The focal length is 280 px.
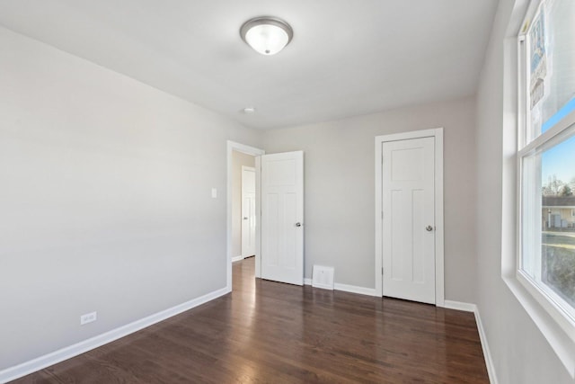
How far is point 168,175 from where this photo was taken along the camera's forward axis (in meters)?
3.19

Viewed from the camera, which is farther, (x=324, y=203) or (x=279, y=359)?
(x=324, y=203)

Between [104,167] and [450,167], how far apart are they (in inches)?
149

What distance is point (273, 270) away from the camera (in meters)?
4.54

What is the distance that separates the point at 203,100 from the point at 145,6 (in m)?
1.61

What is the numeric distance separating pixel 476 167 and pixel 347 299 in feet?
7.27

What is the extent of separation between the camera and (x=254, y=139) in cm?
466

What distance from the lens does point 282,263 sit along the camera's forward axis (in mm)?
4457

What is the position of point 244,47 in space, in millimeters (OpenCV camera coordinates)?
(-345, -1168, 2238)

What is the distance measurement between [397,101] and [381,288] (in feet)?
8.00

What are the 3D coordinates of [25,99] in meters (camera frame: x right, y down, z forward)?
(-2.01, -0.71, 2.12)

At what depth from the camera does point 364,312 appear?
323 cm

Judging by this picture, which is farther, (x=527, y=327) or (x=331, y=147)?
(x=331, y=147)

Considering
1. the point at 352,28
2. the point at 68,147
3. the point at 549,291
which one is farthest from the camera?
the point at 68,147

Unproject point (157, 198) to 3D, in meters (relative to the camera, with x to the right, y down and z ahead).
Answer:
(-1.44, 0.07, 3.07)

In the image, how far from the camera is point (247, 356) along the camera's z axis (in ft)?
7.61

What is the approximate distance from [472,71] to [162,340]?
3896 millimetres

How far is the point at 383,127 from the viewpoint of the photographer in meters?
3.81

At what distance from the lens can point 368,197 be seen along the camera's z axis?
3869 mm

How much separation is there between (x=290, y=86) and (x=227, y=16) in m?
1.21

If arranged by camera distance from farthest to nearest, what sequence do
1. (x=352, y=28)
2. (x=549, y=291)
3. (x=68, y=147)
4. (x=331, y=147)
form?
(x=331, y=147) > (x=68, y=147) > (x=352, y=28) > (x=549, y=291)

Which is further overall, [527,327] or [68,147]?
[68,147]

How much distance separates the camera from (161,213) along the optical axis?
311 cm
